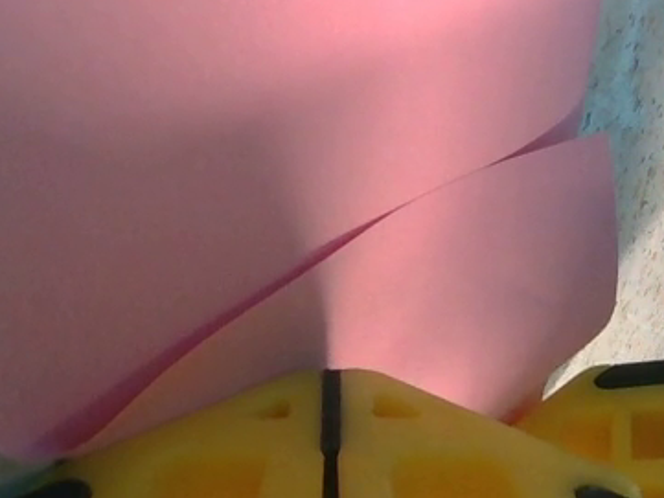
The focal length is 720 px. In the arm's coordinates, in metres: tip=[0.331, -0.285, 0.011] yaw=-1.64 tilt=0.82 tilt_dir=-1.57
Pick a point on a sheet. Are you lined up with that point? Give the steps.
Sheet: pixel (228, 35)
Going straight down, the gripper lands at: (318, 398)
Offset right in the picture ~ -0.012 m
Offset up in the picture ~ 0.051 m
Picture right, in the arm's axes = (cos(yaw), sin(yaw)) = (cos(-1.64), sin(-1.64)) = (-0.069, -0.998)
Picture up, in the arm's axes = (-sin(yaw), cos(yaw)) = (0.998, -0.069)
Move = offset right * picture right + offset up * picture up = -0.012 * (-0.069, -0.998) + 0.051 * (0.998, -0.069) = (0.052, 0.008) m
Goal = tip + move = (0.331, -0.285) + (0.052, 0.008) = (0.383, -0.277) m
Length of the move = sqrt(0.052**2 + 0.008**2) = 0.053 m
Lined up (within 0.02 m)? 0.053 >= 0.02, so no
